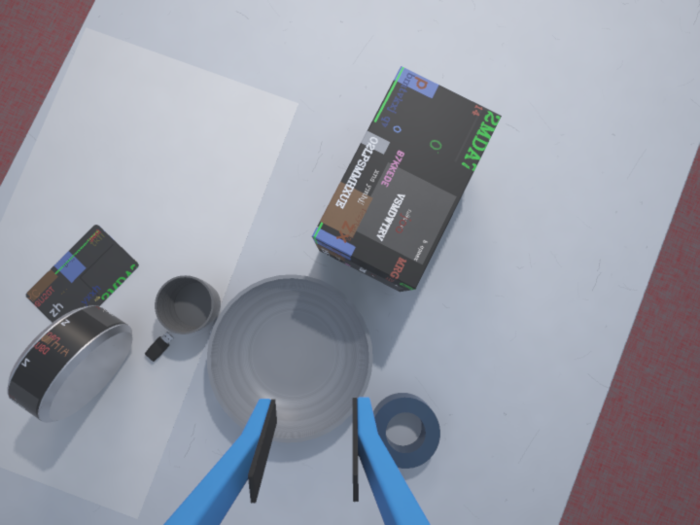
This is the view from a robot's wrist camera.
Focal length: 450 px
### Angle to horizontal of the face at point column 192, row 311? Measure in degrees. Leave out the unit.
0

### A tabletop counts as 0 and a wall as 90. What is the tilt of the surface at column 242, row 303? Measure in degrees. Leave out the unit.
56

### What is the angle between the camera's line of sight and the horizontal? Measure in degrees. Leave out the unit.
85

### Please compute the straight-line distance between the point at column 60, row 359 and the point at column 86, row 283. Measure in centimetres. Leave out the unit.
10.4

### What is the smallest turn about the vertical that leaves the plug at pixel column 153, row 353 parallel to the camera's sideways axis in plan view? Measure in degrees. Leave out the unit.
48

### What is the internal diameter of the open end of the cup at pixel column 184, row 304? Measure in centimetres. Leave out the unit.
4.3

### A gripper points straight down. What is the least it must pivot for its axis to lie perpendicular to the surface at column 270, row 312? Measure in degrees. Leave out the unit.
24

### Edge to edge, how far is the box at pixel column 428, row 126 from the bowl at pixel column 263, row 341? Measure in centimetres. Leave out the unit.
2.2

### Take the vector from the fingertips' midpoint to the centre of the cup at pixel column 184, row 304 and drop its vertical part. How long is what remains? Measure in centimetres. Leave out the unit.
12.1

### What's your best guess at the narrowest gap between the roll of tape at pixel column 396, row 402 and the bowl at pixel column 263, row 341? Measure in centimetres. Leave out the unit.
2.0

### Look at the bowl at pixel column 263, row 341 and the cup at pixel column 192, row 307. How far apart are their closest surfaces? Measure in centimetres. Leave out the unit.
0.4

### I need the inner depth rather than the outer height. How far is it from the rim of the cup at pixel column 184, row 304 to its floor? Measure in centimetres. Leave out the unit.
3.0

